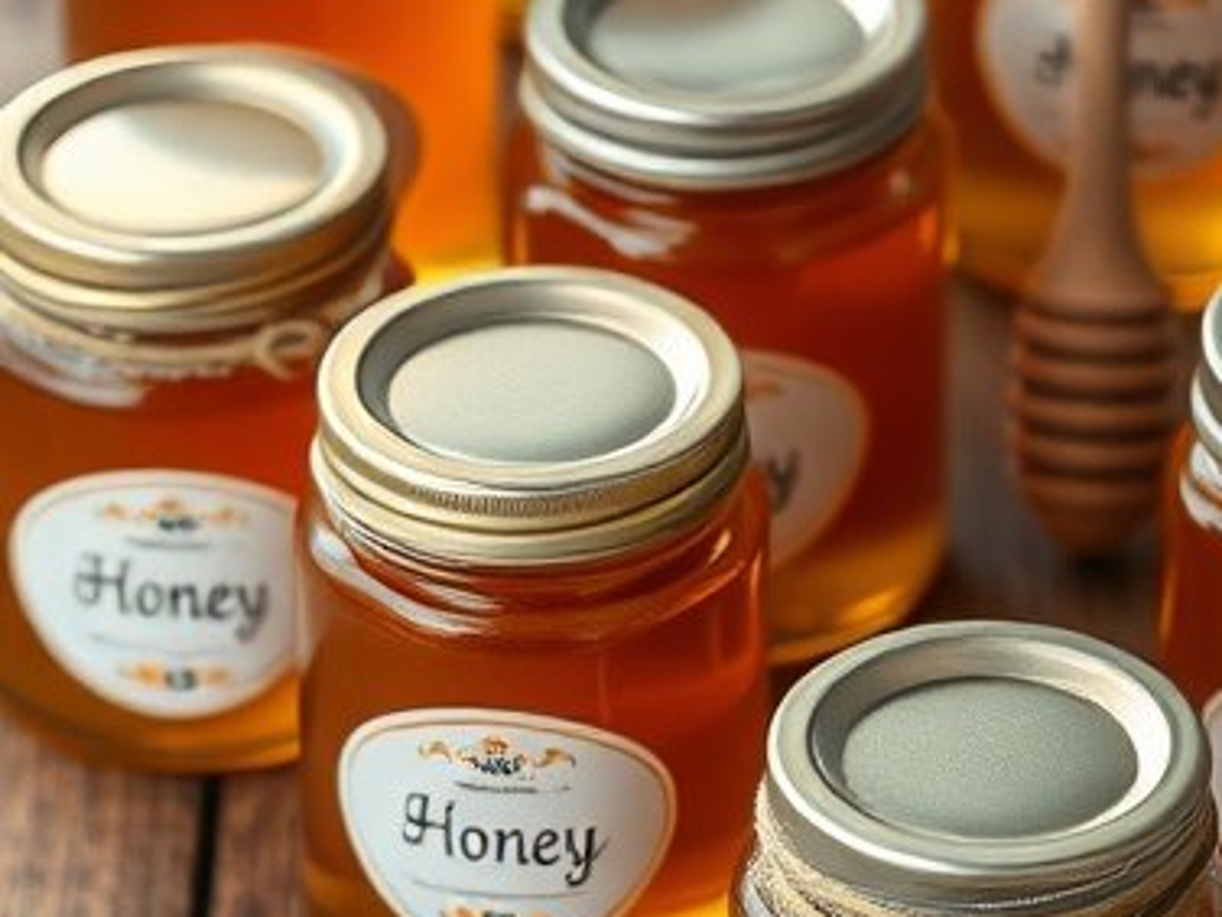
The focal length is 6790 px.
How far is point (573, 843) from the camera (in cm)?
95.3
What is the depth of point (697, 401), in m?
0.954
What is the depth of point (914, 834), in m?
0.884
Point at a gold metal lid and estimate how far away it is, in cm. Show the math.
Location: (992, 775)
Endpoints: (768, 749), (1213, 808)
Apparent size = √((1213 - 768)² + (808 - 749)²) = 449 px
Real size ≈ 6.0 cm
Distance = focal length × real size / apparent size = 6790 × 6.0 / 449 = 90.7 cm
